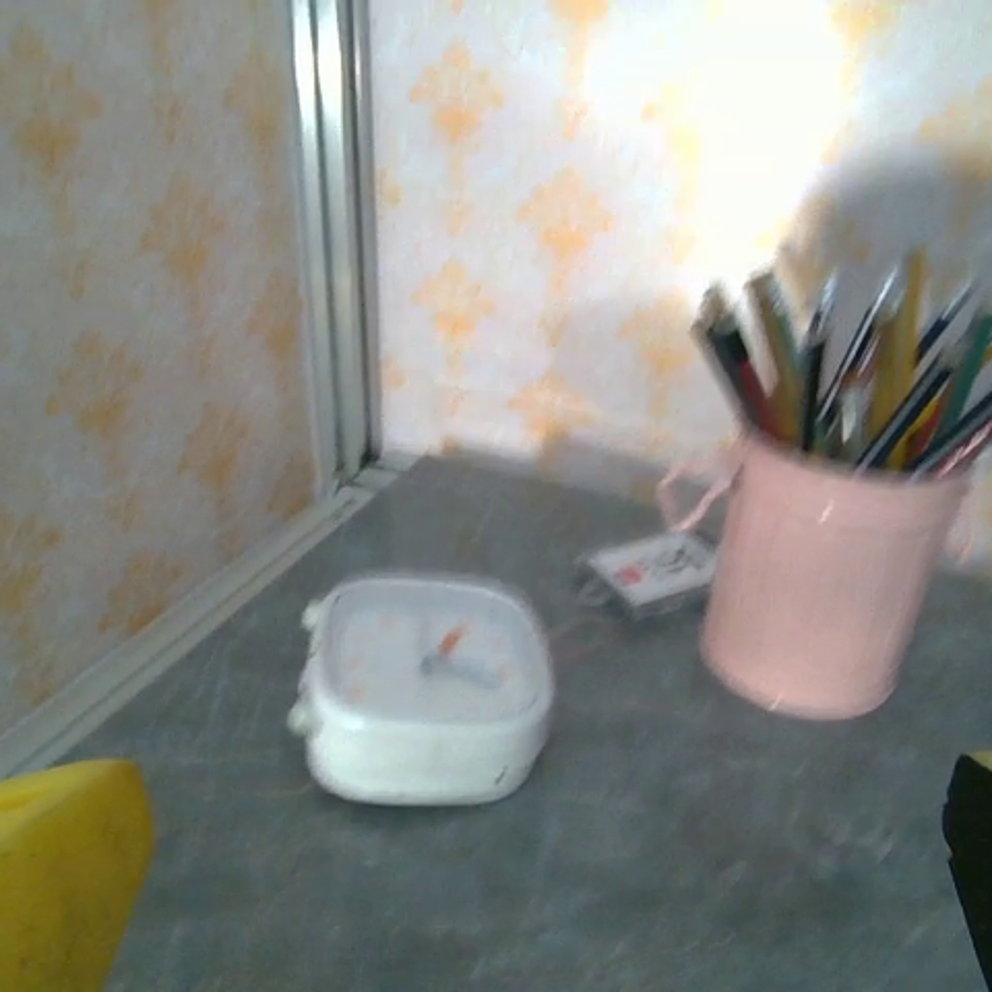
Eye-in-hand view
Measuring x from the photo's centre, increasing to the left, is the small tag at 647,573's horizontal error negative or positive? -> negative
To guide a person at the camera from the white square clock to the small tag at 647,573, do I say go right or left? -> right
